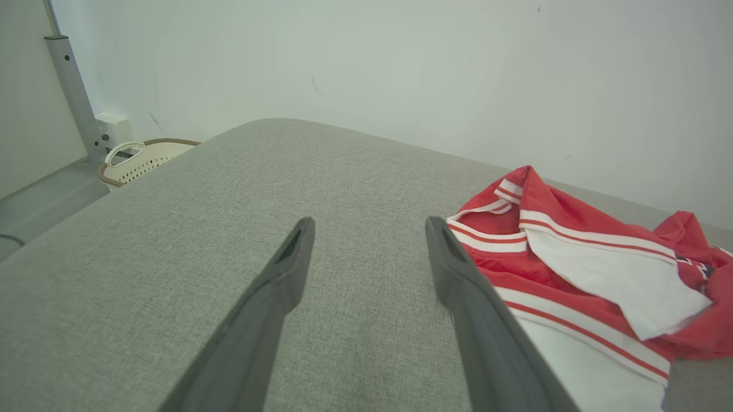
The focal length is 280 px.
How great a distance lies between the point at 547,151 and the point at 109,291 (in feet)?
2.262

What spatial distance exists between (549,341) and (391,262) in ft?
0.384

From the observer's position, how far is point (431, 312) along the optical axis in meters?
0.189

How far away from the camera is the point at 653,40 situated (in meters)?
0.446

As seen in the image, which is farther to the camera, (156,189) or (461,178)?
(461,178)

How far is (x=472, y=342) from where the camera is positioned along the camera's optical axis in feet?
0.221

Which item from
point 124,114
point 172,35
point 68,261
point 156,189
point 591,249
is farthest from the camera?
point 124,114

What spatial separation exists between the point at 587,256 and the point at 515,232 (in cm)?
5.7

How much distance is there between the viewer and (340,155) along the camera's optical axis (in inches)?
13.83

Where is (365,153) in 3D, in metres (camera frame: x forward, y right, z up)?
(0.373, 0.001, 0.062)

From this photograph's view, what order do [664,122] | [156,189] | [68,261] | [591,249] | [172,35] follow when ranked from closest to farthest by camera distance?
[68,261], [591,249], [156,189], [664,122], [172,35]

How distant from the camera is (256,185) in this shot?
0.910ft

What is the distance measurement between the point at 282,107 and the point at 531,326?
23.95 inches

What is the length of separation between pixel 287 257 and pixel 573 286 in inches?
8.46

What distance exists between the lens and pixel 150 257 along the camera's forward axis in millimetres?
195

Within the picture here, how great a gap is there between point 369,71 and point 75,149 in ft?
2.417

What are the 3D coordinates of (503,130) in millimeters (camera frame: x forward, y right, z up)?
(566, 283, 141)

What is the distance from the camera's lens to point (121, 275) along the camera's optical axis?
0.182 meters

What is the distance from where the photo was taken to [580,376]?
0.546 feet

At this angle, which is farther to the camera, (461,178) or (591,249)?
(461,178)

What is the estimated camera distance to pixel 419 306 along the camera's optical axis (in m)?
0.191

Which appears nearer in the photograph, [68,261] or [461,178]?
[68,261]

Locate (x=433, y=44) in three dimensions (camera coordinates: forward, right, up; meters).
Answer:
(0.518, 0.128, 0.290)
